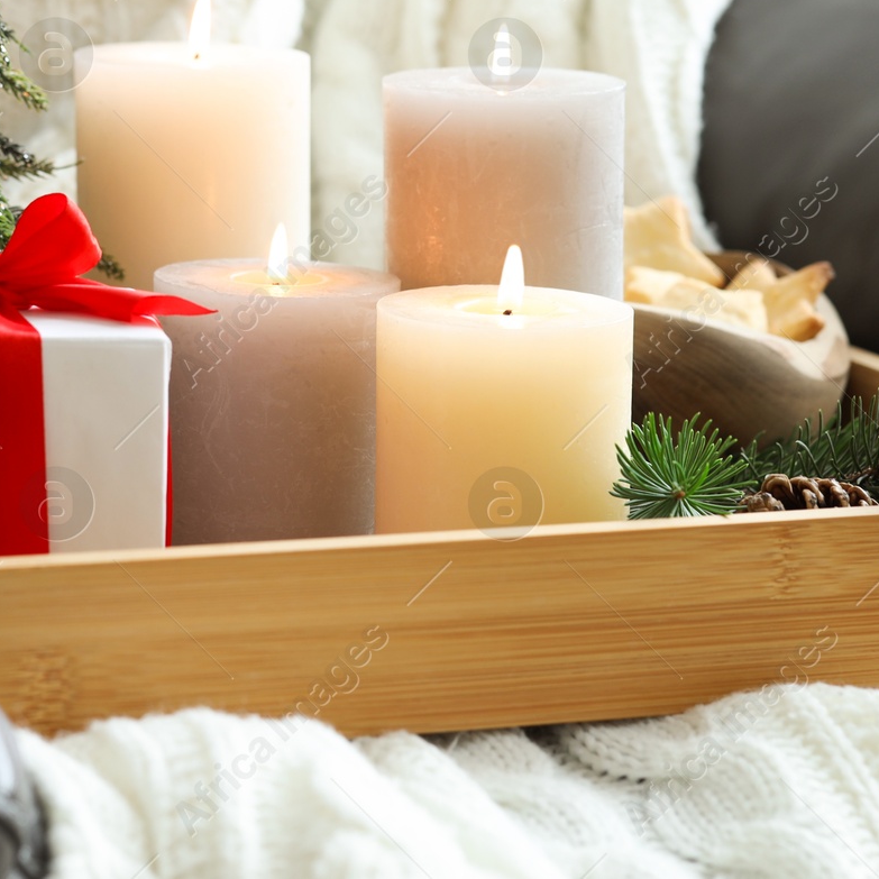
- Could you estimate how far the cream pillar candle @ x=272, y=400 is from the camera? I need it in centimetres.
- I'd estimate 62.9 cm.
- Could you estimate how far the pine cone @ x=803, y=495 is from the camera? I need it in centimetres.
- I'd estimate 61.4 cm.
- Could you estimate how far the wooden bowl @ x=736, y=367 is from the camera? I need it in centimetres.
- I'd estimate 67.7 cm.
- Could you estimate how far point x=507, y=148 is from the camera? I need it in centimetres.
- I'd estimate 65.3 cm.
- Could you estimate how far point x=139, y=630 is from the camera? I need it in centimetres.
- I'd estimate 56.7 cm.
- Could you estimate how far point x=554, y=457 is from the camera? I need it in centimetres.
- I'd estimate 61.3 cm.
